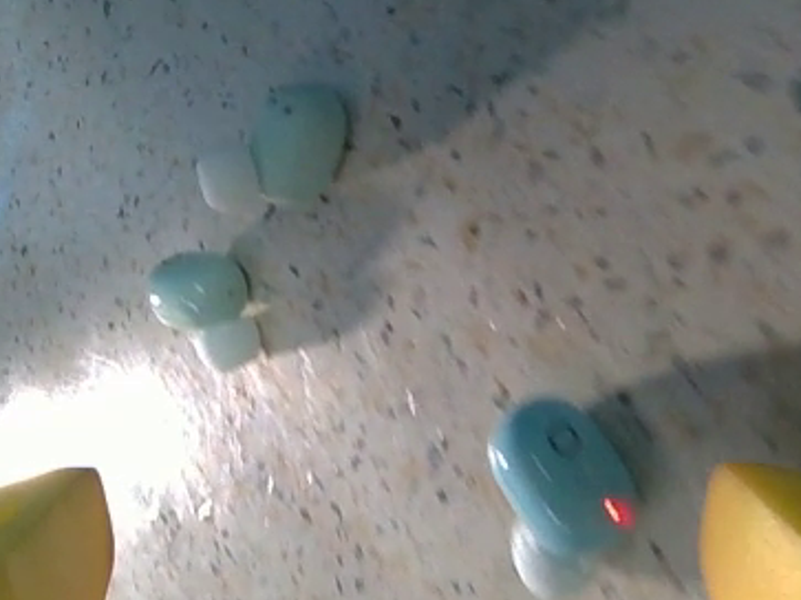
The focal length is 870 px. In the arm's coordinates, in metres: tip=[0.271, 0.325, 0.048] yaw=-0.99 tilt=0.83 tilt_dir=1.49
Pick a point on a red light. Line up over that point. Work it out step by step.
Red light: at (621, 512)
Spot straight below the gripper: (528, 456)
Error right in the image ≈ 0.010 m
Error up in the image ≈ -0.007 m
Image right, in the arm's axes = (cos(yaw), sin(yaw)) = (cos(-0.99), sin(-0.99)) = (0.549, -0.836)
Image up, in the arm's axes = (-sin(yaw), cos(yaw)) = (0.836, 0.549)
Move = error right · image right + error up · image up = 0.010 · (0.549, -0.836) + (-0.007) · (0.836, 0.549) = (0.000, -0.012) m
Goal = tip + move = (0.271, 0.325) + (0.000, -0.012) = (0.271, 0.313) m
Length of the move = √(0.000² + (-0.012)²) = 0.012 m
Lined up before moving (within 0.02 m)? 0.012 < 0.02, so yes
